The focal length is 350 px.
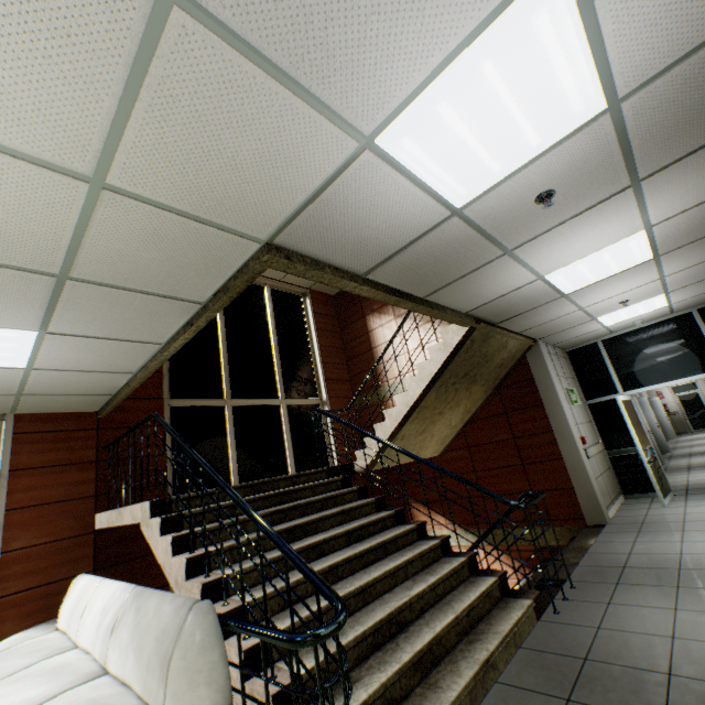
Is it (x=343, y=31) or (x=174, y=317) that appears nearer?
(x=343, y=31)

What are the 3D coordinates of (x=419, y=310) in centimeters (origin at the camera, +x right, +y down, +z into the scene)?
(76, -48, 402)

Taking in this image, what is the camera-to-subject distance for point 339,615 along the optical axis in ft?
5.87

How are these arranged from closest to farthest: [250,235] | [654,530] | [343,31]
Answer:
1. [343,31]
2. [250,235]
3. [654,530]

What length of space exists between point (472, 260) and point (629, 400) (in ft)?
20.5

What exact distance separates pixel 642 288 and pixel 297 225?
5.30 meters

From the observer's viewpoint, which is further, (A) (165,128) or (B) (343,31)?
(A) (165,128)

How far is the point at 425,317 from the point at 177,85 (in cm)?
757

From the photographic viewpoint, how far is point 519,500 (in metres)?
4.33

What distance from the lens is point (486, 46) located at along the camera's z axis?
1.55 meters

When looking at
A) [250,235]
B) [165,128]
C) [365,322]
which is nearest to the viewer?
[165,128]

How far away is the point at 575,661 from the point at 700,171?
3.84 m

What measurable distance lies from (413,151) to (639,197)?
2.22 metres

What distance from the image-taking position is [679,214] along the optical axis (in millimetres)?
3285

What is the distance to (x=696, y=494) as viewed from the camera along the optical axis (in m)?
6.50

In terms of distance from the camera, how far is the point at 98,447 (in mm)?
5520

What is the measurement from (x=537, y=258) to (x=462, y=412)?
13.2ft

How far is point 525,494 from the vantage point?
4.29 m

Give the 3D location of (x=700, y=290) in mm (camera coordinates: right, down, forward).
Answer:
(5685, -1018, 5766)

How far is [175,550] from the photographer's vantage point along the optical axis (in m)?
3.23

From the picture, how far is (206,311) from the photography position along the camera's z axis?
3141mm

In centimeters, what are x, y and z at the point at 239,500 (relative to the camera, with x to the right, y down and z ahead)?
(-85, 112, 267)

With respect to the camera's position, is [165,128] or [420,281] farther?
[420,281]
